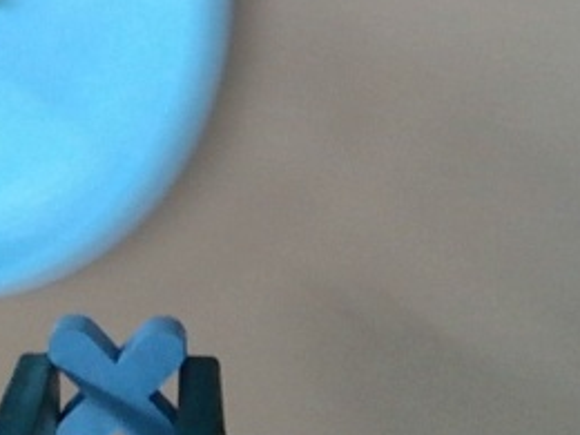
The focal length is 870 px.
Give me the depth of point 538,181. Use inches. roughly 10.1 inches
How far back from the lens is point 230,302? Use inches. roughly 11.0 inches
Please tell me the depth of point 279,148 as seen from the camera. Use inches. roughly 10.3 inches
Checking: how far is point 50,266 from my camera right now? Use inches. roughly 10.2 inches
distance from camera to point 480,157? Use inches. roughly 10.1 inches
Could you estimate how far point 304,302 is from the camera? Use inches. roughly 10.9 inches
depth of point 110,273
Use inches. roughly 11.1 inches
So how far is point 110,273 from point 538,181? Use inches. roughly 5.3 inches
